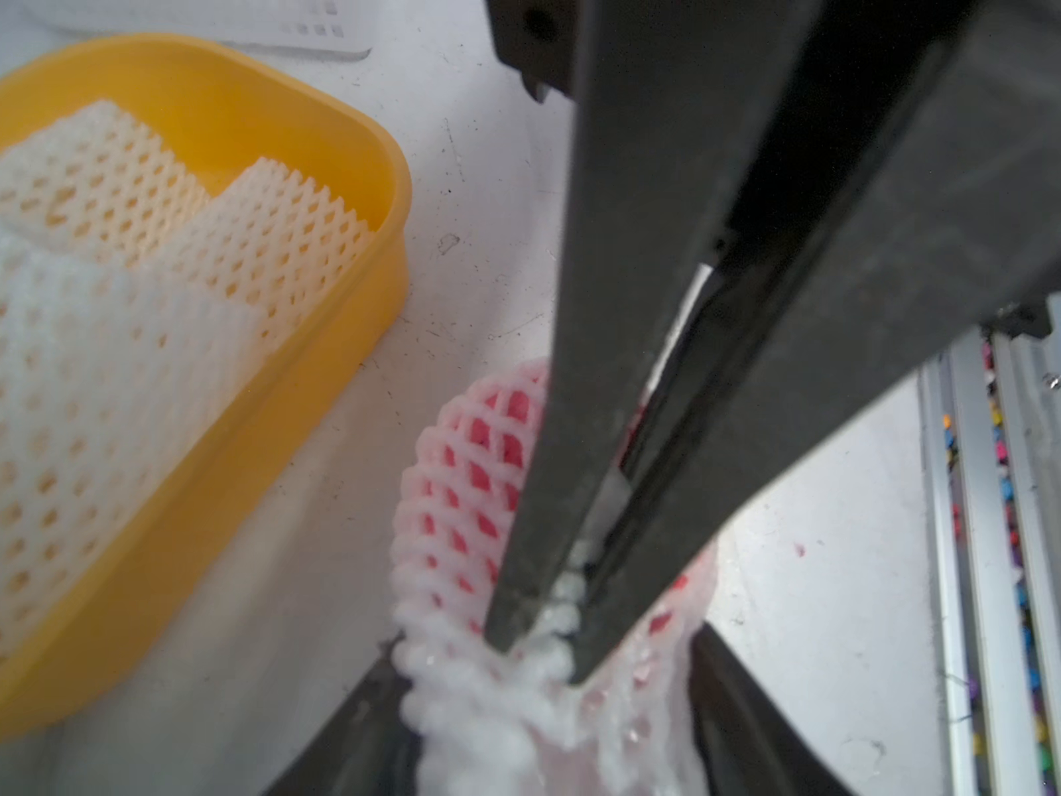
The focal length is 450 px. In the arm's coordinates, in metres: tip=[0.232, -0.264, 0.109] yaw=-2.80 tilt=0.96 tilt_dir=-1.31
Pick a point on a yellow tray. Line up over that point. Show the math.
Yellow tray: at (227, 111)
Spot straight below the gripper: (565, 645)
Offset right in the image ≈ -0.155 m
Offset up in the image ≈ 0.209 m
Image right, in the arm's axes = (cos(yaw), sin(yaw)) = (cos(-2.80), sin(-2.80)) = (-0.942, -0.335)
Image up, in the arm's axes = (-sin(yaw), cos(yaw)) = (0.335, -0.942)
Move = offset right × image right + offset up × image up = -0.155 × (-0.942, -0.335) + 0.209 × (0.335, -0.942) = (0.216, -0.145) m
Goal = tip + move = (0.232, -0.264) + (0.216, -0.145) = (0.448, -0.409) m
Length of the move = √(0.216² + (-0.145)²) = 0.260 m
Already lined up (within 0.02 m)? 0.260 ≥ 0.02, so no
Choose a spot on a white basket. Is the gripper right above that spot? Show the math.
White basket: at (333, 26)
Spot straight below the gripper: (565, 645)
Offset right in the image ≈ -0.138 m
Offset up in the image ≈ 0.322 m
Image right, in the arm's axes = (cos(yaw), sin(yaw)) = (cos(-2.80), sin(-2.80)) = (-0.942, -0.335)
Image up, in the arm's axes = (-sin(yaw), cos(yaw)) = (0.335, -0.942)
Move = offset right × image right + offset up × image up = -0.138 × (-0.942, -0.335) + 0.322 × (0.335, -0.942) = (0.238, -0.257) m
Goal = tip + move = (0.232, -0.264) + (0.238, -0.257) = (0.470, -0.521) m
Length of the move = √(0.238² + (-0.257)²) = 0.350 m
Lined up (within 0.02 m)? 0.350 ≥ 0.02, so no
